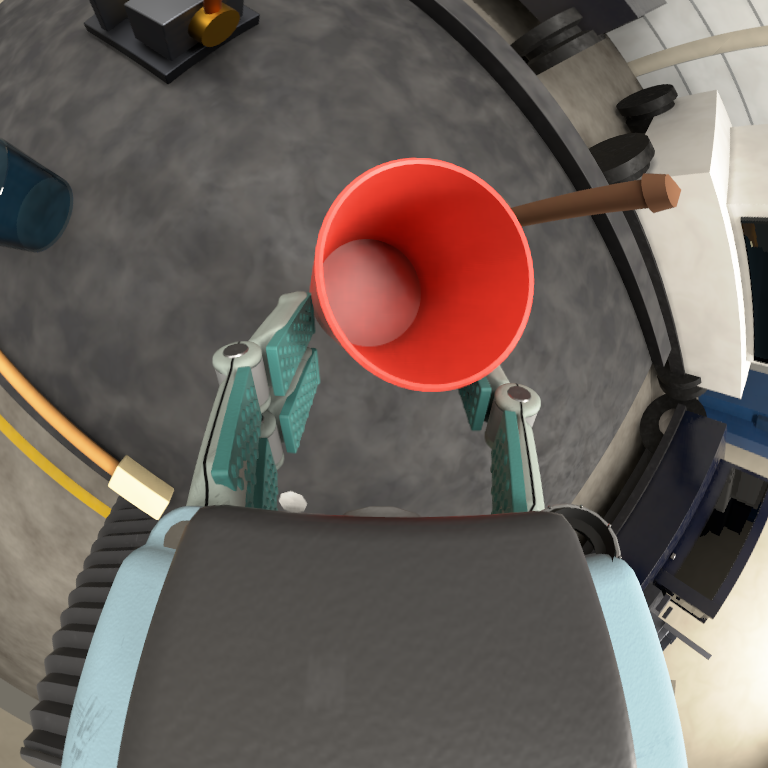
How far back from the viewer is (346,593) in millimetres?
18

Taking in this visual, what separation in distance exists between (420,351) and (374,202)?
0.201ft

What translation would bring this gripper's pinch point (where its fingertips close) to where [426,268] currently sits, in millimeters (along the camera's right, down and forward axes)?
(21, -47, 25)

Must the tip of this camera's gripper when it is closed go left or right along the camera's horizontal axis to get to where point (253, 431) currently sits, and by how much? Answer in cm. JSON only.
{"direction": "left", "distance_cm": 3.3}

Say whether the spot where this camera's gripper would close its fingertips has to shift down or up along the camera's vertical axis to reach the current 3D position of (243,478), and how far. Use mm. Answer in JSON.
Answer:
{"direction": "down", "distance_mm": 29}

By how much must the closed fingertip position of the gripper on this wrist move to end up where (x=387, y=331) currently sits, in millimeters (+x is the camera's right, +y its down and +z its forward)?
(2, -17, 37)

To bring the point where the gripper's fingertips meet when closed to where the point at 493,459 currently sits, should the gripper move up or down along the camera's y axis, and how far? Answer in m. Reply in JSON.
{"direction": "down", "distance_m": 0.032}

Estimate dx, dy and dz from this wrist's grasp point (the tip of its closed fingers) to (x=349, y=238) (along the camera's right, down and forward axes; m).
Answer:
(-0.015, -0.058, 0.015)

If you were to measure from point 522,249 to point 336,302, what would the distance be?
0.092 meters

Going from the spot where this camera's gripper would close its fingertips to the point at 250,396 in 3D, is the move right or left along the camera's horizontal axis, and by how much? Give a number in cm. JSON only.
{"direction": "left", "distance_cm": 3.3}

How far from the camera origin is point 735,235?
0.932m

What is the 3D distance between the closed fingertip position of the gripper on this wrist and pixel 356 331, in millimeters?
39

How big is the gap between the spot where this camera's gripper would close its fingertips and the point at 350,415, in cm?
20.9

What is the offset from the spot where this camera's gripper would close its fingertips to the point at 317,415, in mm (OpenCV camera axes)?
(-63, 40, 190)

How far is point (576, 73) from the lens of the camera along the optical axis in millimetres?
1361

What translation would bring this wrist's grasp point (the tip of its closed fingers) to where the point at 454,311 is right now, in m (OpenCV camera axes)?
(0.030, -0.021, 0.006)

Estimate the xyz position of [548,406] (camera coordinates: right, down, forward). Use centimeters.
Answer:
(23.1, 3.2, 44.0)

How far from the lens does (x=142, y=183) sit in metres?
0.211

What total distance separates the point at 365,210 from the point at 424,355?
0.195 ft

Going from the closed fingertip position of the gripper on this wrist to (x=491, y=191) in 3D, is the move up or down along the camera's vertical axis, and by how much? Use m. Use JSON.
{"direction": "up", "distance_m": 0.049}
